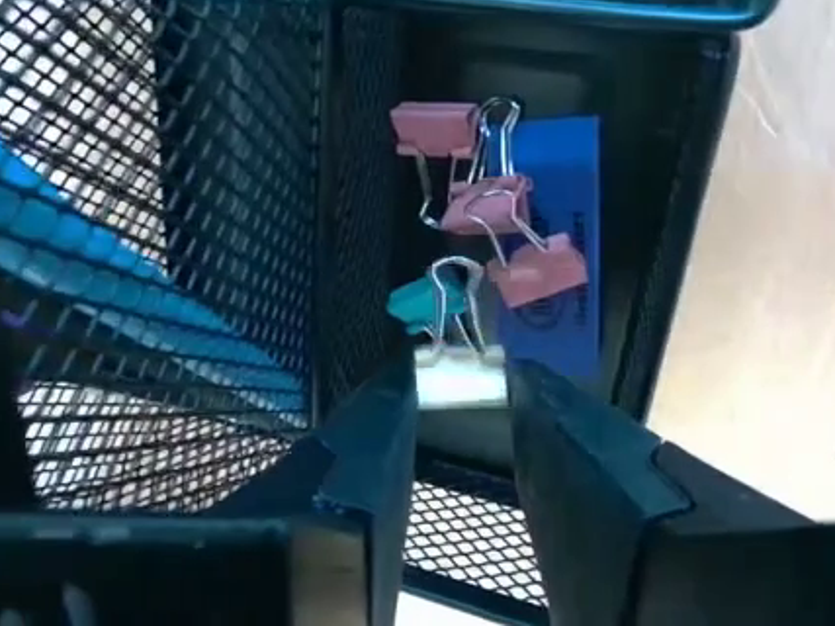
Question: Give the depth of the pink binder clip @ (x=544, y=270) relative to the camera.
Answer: About 11.9 centimeters

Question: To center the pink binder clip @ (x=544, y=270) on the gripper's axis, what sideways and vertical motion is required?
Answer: Right 1.9 centimeters; up 1.6 centimeters

